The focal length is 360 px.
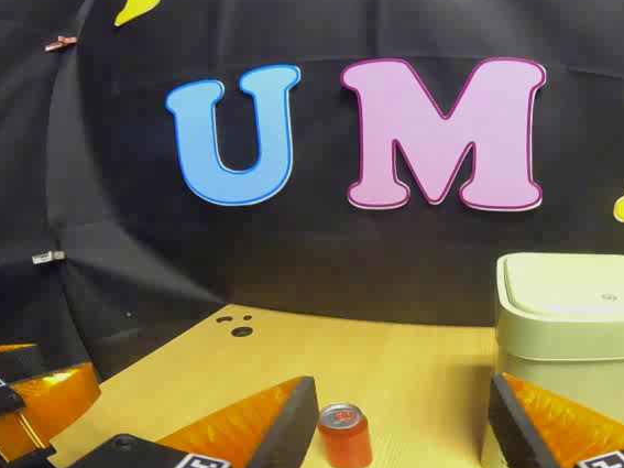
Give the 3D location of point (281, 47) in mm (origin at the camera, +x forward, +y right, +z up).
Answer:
(580, -79, 387)

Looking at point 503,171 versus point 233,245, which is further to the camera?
point 233,245

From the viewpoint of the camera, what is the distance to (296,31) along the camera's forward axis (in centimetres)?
55.9

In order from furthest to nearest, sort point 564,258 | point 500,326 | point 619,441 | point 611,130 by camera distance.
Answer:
point 611,130
point 564,258
point 500,326
point 619,441

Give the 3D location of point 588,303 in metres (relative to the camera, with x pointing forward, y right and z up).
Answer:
(0.221, 0.222, -0.068)

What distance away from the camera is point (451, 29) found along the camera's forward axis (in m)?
0.47

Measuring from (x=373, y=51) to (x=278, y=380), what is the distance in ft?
2.25

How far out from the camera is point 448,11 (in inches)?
18.04

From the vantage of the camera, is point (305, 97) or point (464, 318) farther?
point (464, 318)

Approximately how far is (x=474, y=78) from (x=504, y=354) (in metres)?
0.48

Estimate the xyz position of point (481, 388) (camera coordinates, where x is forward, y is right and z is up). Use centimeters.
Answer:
(48.7, 26.4, -29.6)

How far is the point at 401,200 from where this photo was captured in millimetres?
624

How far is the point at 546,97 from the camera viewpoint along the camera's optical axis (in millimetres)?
450

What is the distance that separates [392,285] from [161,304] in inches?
24.76

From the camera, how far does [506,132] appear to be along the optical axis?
1.645 feet

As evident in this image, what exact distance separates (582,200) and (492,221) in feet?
0.58

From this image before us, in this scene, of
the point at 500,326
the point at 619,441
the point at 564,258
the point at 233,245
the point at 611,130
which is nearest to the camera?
the point at 619,441

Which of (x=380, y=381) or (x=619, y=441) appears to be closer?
(x=619, y=441)

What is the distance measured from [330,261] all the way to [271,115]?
0.36 metres

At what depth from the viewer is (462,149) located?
54.4 centimetres

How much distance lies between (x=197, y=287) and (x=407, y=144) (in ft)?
2.15

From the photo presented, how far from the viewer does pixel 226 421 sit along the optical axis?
10.6 centimetres

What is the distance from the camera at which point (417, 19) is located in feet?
1.59
